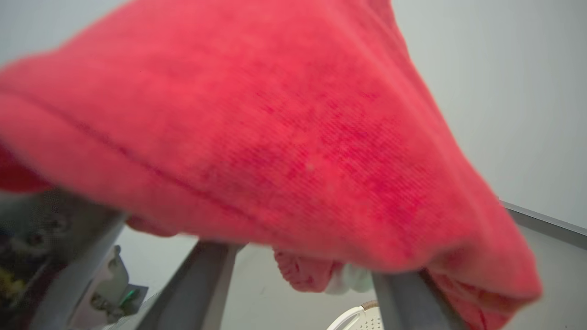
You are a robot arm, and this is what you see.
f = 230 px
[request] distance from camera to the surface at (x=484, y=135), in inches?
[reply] About 23.2 in.
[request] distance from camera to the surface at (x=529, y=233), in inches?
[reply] About 23.7 in.
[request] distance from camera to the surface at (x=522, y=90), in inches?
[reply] About 19.3 in.
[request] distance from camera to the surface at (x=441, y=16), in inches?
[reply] About 21.4 in.
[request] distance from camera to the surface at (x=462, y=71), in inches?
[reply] About 22.2 in.
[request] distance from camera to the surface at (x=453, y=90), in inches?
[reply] About 23.6 in.
